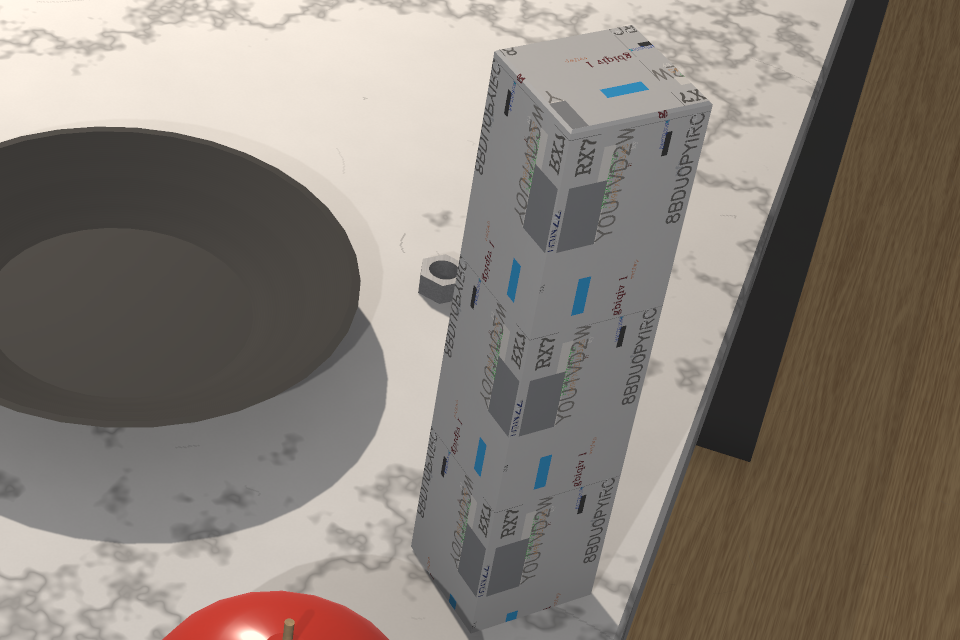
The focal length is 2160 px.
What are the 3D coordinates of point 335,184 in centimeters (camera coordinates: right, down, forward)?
(-5.4, -5.1, 81.2)

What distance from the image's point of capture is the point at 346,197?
31.76 inches

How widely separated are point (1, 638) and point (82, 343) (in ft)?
0.419

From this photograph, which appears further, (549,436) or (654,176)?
(549,436)

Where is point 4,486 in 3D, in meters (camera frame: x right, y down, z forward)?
(-0.147, 0.051, 0.668)

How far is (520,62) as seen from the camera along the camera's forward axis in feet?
1.810

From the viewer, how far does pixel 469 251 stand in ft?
1.944

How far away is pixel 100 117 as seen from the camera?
824 mm

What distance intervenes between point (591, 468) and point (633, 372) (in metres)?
0.036

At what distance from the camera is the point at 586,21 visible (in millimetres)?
927

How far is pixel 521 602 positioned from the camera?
0.649 m

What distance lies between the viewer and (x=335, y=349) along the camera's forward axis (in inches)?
29.10

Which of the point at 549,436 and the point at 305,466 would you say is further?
the point at 305,466

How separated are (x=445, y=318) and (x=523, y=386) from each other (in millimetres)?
178

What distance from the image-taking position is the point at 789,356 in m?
1.804

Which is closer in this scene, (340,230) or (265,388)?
(265,388)

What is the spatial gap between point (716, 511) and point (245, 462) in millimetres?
995
